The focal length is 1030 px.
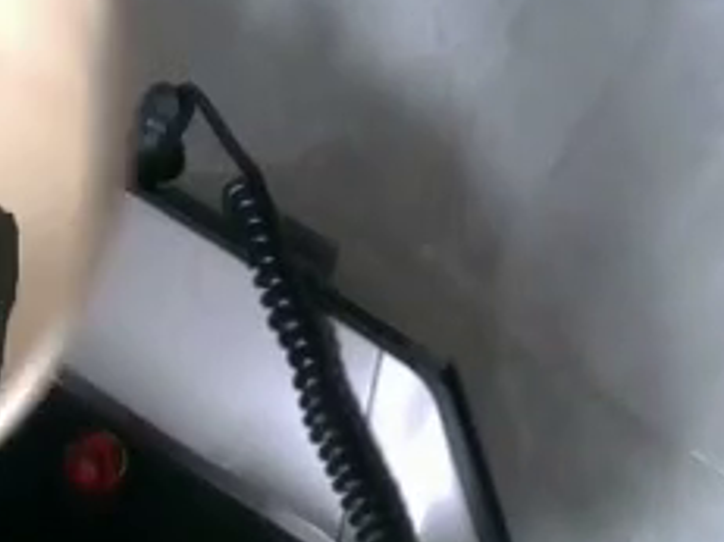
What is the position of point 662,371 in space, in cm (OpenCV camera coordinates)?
(19.6, 6.5, 67.5)

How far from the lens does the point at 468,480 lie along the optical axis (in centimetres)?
47.3

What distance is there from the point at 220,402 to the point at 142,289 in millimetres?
64

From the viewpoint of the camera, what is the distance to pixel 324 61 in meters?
0.690

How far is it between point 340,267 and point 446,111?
12.7cm

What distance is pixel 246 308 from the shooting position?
46.3 centimetres

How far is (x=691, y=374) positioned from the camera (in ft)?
2.208

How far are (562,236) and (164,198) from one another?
0.300 metres

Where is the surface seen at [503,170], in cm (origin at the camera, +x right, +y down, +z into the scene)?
(9.3, -6.7, 67.9)

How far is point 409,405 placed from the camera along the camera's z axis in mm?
460

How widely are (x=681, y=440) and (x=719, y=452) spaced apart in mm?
25

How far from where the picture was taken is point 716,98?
0.656m

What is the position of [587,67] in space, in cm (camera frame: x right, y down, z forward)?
(14.6, -13.3, 66.6)

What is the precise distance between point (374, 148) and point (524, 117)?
0.332ft

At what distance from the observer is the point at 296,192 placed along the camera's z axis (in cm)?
69.9

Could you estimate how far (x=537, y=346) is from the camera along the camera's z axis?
2.246 feet

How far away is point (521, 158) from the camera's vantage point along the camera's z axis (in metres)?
0.676

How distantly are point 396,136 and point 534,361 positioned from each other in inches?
6.95
